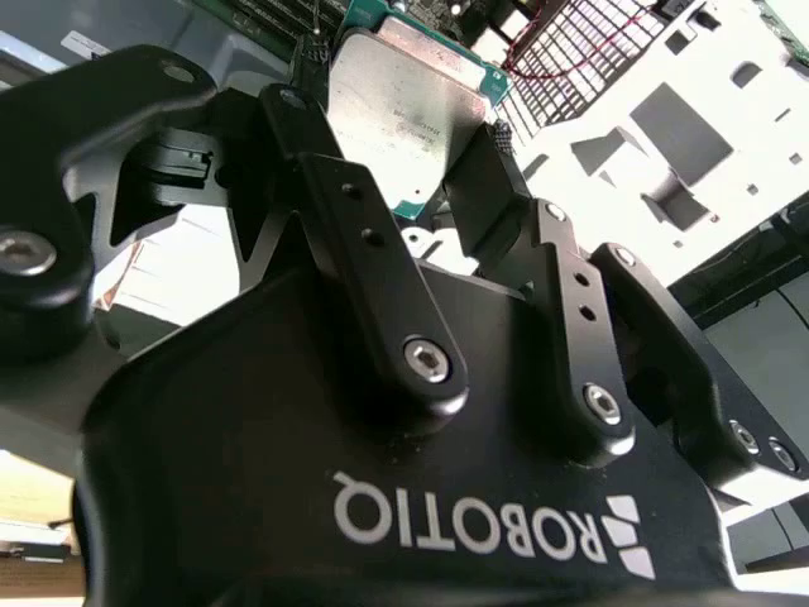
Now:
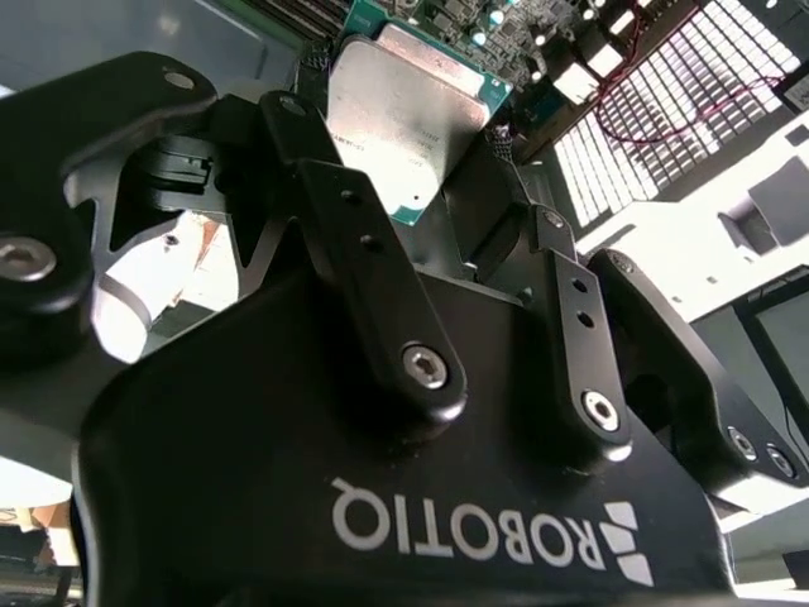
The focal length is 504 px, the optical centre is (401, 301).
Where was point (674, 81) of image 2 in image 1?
[575, 32]
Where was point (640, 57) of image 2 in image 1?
[546, 20]
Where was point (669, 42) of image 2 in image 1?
[570, 3]
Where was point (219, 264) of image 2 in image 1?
[155, 264]
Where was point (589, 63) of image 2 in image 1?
[501, 28]
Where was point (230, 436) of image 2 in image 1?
on the gripper
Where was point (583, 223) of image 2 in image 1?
hidden
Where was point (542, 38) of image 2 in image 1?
[458, 8]
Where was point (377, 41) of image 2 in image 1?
moved
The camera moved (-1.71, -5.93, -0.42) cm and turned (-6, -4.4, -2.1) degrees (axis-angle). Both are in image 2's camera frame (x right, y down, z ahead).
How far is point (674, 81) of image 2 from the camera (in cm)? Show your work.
Same point in image 1: (575, 32)
Lens distortion: small
Corrected for the turn = (575, 32) rotated by (6, 4.4, 2.1) degrees = (645, -42)
Parallax in y = -42 - 81 = -123 px
Pixels from centre = -42 - 301 = -343 px
Depth = (focal length * move down - pixels from centre * move ahead) / parallax = (504 * (-5.93) - (-343) * (-0.42)) / (-123) = (-2988.72 - 144.06) / (-123) = -3132.78 / (-123) = 25.5 cm
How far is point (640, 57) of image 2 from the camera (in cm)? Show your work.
Same point in image 1: (546, 20)
Lens distortion: small
Corrected for the turn = (546, 20) rotated by (6, 4.4, 2.1) degrees = (613, -56)
Parallax in y = -56 - 57 = -113 px
Pixels from centre = -56 - 301 = -357 px
Depth = (focal length * move down - pixels from centre * move ahead) / parallax = (504 * (-5.93) - (-357) * (-0.42)) / (-113) = (-2988.72 - 149.94) / (-113) = -3138.66 / (-113) = 27.8 cm
